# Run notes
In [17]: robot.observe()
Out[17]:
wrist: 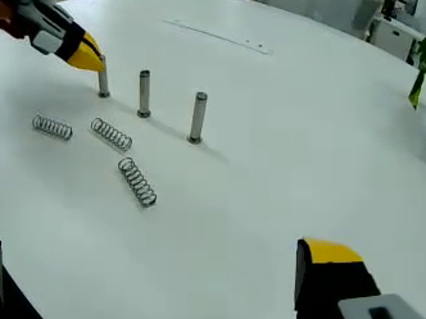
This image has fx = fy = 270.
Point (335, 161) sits 31.9 cm from the camera.
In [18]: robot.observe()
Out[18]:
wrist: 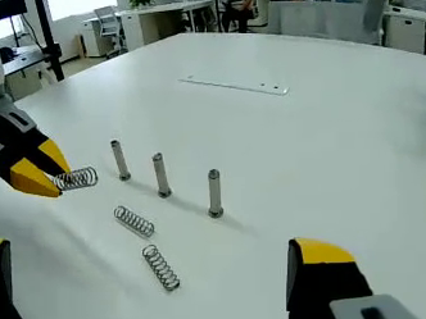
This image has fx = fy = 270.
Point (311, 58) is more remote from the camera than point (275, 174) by 40.4 cm.
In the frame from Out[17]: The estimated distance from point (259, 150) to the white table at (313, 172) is 6.9 cm.
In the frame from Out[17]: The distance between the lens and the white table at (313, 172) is 29.7 cm.
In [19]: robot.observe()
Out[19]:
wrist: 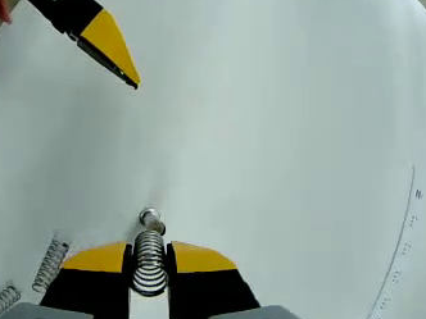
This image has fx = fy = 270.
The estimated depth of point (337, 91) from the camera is 29.6 cm.
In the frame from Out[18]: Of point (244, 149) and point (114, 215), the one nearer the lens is point (114, 215).
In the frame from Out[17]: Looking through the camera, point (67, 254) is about 17.7 cm away.
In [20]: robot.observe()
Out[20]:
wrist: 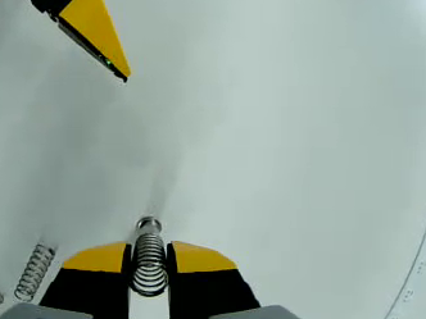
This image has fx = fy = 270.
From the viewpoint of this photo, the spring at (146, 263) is 10.4 cm away.
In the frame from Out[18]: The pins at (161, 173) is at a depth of 31.5 cm.
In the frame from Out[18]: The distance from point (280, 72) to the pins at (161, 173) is 48.6 cm.
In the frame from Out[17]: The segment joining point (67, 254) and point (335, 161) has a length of 30.6 cm.
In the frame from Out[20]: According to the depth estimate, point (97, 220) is 17.7 cm from the camera.
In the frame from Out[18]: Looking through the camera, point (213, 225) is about 29.1 cm away.
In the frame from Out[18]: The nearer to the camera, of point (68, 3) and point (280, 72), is point (280, 72).
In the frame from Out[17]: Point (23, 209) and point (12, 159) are 7.0 cm apart.
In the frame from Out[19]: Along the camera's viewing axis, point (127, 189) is 21.5 cm out.
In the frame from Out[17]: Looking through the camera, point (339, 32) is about 89.7 cm away.
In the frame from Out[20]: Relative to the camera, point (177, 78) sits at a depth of 19.3 cm.
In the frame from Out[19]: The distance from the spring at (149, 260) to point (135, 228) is 11.5 cm.
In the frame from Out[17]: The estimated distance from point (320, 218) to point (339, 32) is 92.6 cm.
